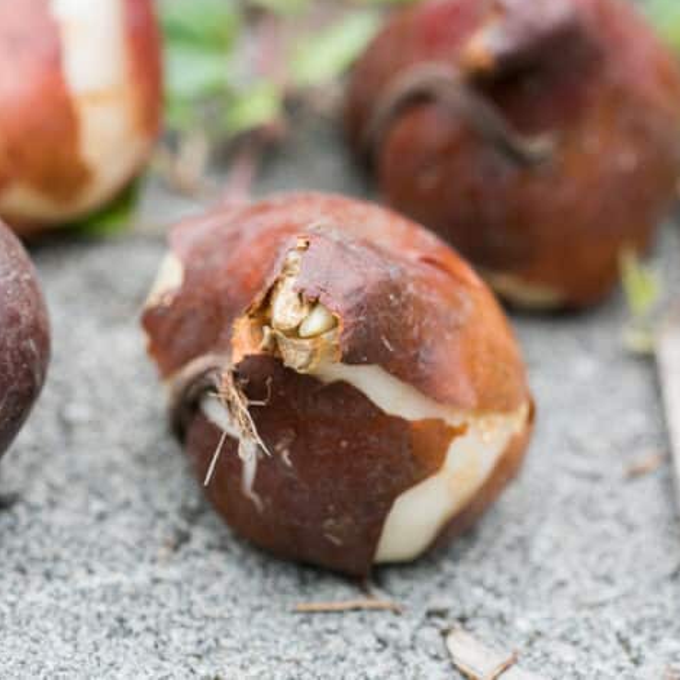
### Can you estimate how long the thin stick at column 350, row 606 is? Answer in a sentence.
Along its longest axis, the thin stick at column 350, row 606 measures 1.0 cm.

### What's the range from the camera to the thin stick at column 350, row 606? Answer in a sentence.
The estimated depth of the thin stick at column 350, row 606 from the camera is 24.0 cm.

